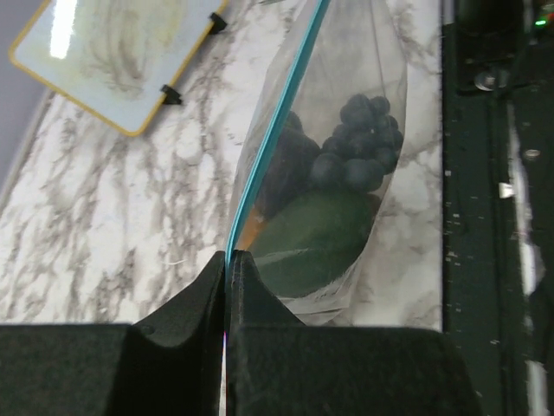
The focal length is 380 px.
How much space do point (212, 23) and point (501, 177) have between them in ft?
1.550

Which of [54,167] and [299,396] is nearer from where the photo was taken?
[299,396]

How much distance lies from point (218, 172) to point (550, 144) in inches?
14.40

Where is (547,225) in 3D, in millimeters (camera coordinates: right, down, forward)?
(242, 16, 353)

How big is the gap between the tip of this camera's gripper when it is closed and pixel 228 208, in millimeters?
332

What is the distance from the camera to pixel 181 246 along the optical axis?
1.564 feet

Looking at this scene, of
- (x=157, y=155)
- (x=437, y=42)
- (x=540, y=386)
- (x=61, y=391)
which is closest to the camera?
(x=61, y=391)

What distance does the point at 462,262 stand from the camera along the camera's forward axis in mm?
366

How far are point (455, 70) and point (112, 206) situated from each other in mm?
489

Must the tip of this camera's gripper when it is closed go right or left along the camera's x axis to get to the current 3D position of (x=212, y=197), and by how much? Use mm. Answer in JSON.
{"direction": "left", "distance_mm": 67}

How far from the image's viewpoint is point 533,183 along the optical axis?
14.59 inches

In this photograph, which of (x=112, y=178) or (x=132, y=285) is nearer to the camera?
(x=132, y=285)

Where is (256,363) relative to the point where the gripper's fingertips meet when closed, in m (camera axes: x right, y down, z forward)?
(0.017, -0.007, -0.117)

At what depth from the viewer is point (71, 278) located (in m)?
0.517

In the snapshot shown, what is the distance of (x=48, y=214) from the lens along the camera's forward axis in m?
0.589

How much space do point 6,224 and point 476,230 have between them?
709 millimetres

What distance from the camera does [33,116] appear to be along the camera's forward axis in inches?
28.65

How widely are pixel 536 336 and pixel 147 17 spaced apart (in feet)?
2.047

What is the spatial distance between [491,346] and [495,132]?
0.215 m

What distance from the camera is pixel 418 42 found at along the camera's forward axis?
0.484 metres

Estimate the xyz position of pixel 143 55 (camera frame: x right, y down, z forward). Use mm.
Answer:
(-206, -234, 561)

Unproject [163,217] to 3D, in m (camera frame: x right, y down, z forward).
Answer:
(-0.157, 0.013, 0.506)

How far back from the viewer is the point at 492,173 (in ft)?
1.283

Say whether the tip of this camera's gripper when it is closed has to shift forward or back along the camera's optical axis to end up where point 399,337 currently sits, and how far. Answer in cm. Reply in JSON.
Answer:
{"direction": "back", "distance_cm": 11.4}

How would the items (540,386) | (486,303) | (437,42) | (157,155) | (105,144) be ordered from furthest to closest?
(105,144)
(157,155)
(437,42)
(486,303)
(540,386)

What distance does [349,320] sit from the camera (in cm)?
37.7

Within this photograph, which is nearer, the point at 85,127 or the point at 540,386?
the point at 540,386
